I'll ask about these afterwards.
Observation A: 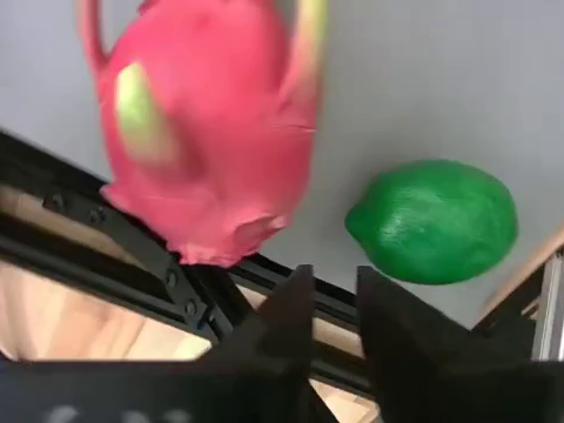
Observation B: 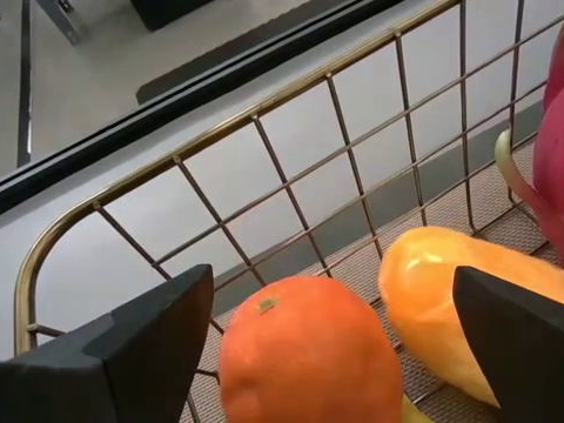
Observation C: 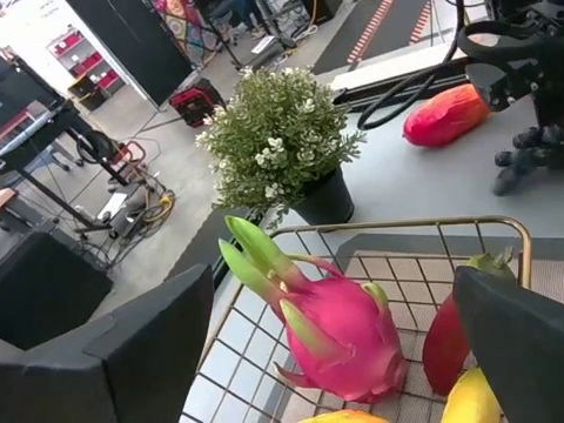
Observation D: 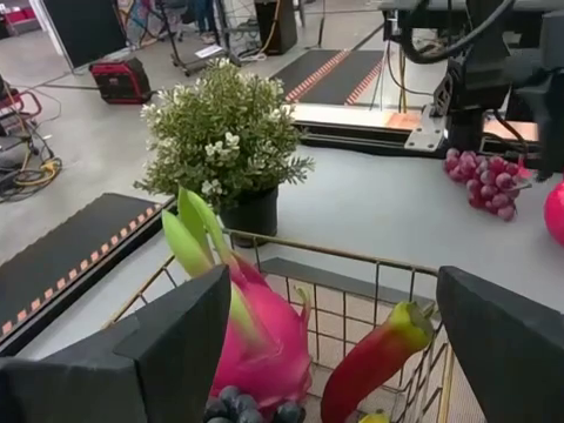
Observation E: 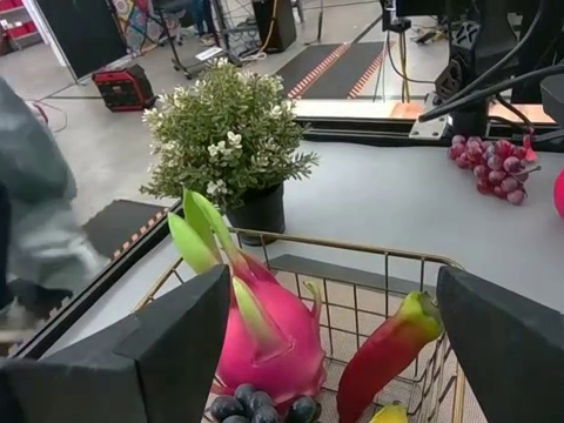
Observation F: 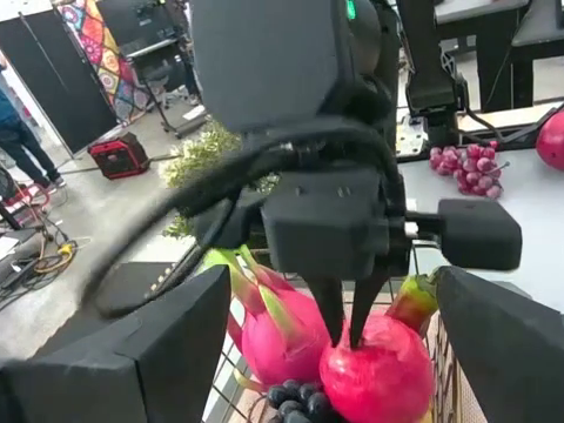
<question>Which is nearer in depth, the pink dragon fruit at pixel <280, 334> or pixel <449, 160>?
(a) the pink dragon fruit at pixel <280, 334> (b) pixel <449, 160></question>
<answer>a</answer>
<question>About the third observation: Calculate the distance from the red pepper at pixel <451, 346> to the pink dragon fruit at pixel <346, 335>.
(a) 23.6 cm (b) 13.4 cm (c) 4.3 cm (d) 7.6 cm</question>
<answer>d</answer>
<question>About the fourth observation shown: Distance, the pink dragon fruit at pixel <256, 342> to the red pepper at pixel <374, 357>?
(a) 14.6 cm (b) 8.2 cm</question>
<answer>b</answer>
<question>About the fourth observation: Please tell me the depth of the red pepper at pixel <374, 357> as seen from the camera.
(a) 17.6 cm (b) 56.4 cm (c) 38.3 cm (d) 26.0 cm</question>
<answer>d</answer>
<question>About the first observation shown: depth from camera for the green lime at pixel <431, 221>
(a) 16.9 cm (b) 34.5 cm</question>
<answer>a</answer>
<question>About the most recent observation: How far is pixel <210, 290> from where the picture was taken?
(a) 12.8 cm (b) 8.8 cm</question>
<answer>b</answer>
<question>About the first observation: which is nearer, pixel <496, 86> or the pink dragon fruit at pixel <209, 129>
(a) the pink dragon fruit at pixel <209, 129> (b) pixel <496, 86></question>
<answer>a</answer>
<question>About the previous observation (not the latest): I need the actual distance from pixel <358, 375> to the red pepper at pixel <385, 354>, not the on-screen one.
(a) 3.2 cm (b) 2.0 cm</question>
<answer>a</answer>
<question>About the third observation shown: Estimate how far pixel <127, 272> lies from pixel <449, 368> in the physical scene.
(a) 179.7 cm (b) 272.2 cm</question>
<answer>b</answer>
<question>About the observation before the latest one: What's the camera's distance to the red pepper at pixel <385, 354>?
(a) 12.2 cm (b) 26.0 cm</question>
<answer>b</answer>
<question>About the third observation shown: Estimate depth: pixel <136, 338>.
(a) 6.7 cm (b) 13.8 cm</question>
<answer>a</answer>
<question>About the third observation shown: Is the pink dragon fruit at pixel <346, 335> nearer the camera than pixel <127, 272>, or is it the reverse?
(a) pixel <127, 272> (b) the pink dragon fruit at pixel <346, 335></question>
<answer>b</answer>
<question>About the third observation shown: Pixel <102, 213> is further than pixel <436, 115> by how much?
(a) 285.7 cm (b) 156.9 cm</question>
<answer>a</answer>
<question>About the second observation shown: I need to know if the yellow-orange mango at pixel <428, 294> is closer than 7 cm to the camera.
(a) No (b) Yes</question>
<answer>a</answer>
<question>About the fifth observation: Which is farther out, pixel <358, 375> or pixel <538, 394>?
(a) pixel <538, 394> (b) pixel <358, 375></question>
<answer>b</answer>
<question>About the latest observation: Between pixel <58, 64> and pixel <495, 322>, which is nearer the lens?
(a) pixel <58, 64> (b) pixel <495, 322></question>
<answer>b</answer>
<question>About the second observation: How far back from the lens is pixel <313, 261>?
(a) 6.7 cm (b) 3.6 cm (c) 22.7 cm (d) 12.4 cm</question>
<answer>c</answer>
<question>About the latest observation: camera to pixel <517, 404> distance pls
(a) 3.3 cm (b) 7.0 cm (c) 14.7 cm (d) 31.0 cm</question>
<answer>b</answer>
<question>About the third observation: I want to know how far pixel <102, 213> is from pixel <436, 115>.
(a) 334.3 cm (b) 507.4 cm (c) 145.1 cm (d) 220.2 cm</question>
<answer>a</answer>
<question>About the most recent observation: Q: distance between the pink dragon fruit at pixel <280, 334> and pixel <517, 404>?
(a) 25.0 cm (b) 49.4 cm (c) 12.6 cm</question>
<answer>a</answer>
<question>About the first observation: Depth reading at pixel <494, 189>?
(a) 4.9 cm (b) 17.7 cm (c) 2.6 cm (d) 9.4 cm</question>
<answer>b</answer>
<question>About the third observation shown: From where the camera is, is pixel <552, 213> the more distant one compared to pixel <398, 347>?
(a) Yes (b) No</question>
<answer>a</answer>
